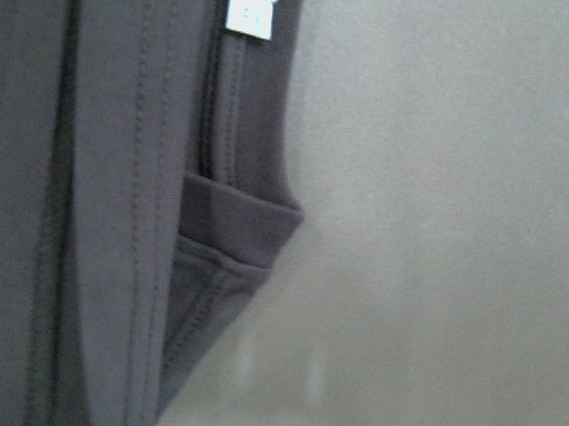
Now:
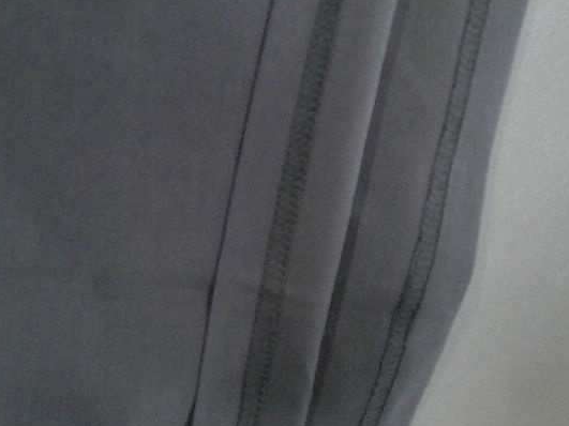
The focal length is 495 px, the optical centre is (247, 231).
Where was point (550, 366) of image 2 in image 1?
[419, 331]
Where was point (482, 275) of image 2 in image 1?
[326, 228]
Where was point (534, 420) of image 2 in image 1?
[405, 394]
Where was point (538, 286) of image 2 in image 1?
[395, 239]
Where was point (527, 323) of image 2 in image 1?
[386, 282]
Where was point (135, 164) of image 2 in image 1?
out of view
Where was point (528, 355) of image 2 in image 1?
[391, 319]
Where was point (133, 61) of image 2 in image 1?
out of view
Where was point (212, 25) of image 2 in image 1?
out of view
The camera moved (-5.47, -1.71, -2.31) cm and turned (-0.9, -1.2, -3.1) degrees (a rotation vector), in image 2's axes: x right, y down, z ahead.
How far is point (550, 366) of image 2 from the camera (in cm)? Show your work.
Match in image 1: (419, 331)
Lens distortion: small
Without the rotation = (419, 331) rotated by (0.9, 1.2, 3.1) degrees = (425, 333)
Shift in x = 425 − 550 = -125 px
Pixels from centre = 425 − 247 = 178 px
Depth = (focal length × move right − pixels from centre × move ahead) ÷ shift = (495 × (-5.47) − 178 × (-2.31)) ÷ (-125) = (-2707.65 − (-411.18)) ÷ (-125) = -2296.47 ÷ (-125) = 18.4 cm
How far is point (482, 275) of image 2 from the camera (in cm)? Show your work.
Match in image 1: (326, 228)
Lens distortion: small
Without the rotation = (326, 228) rotated by (0.9, 1.2, 3.1) degrees = (337, 225)
Shift in x = 337 − 482 = -145 px
Pixels from centre = 337 − 247 = 90 px
Depth = (focal length × move right − pixels from centre × move ahead) ÷ shift = (495 × (-5.47) − 90 × (-2.31)) ÷ (-145) = (-2707.65 − (-207.9)) ÷ (-145) = -2499.75 ÷ (-145) = 17.2 cm
